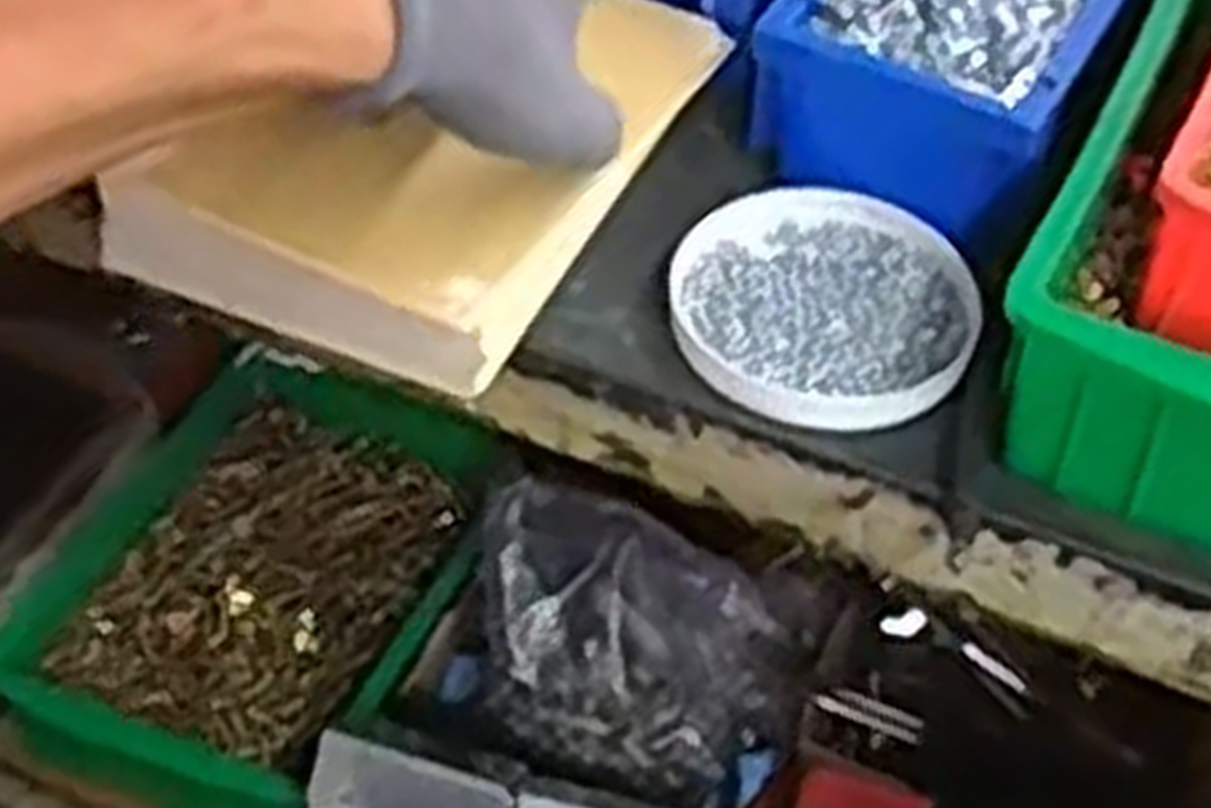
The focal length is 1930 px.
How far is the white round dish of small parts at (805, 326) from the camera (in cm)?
63.8
